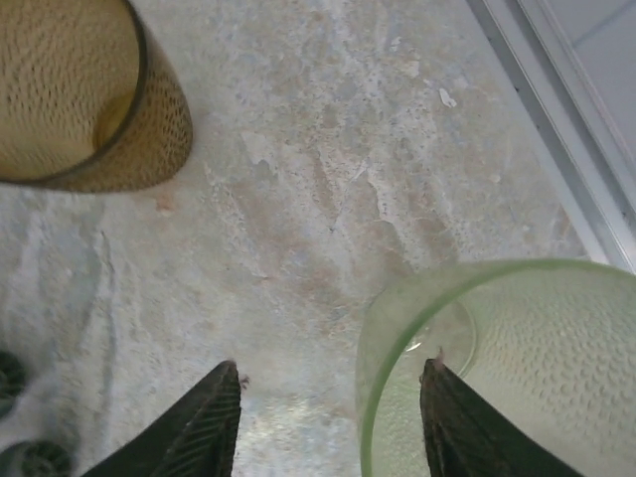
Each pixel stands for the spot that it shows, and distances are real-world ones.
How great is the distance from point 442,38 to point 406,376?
164 millimetres

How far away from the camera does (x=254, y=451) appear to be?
189mm

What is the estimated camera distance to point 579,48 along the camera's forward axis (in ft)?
0.703

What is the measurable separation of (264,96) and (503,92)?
120 millimetres

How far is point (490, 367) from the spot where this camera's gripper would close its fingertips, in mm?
88

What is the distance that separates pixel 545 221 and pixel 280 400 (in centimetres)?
15.8

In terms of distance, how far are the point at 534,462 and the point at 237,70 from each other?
196 mm

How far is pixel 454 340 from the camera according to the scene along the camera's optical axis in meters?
0.163

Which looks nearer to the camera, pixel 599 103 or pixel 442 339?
pixel 442 339

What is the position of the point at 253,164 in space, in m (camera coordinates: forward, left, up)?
(0.193, 0.034, 0.037)

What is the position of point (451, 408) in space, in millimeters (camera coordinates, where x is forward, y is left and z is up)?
(71, -24, -31)

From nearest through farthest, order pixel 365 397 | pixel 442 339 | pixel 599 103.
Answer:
1. pixel 442 339
2. pixel 365 397
3. pixel 599 103

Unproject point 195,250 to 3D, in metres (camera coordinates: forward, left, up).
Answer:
(0.192, 0.062, -0.006)

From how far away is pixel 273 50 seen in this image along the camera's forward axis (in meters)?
0.194

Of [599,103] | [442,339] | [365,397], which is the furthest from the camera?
[599,103]

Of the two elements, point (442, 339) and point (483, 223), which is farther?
point (483, 223)

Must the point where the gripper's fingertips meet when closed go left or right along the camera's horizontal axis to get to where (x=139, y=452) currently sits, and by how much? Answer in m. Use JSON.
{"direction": "left", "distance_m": 0.029}

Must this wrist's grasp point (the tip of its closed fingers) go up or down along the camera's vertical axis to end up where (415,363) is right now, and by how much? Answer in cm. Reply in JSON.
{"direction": "down", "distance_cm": 1.9}

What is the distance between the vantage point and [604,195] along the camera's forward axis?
19.8 centimetres

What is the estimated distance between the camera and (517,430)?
0.059 m

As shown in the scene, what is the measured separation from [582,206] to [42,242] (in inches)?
10.71

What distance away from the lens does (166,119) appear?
5.40 inches

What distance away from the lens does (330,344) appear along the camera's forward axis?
0.190 m

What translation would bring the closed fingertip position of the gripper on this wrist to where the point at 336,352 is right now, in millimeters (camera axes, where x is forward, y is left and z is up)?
(95, -5, -21)

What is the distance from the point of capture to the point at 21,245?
19.2 cm

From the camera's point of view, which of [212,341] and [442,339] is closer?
[442,339]

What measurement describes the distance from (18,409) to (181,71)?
186 millimetres
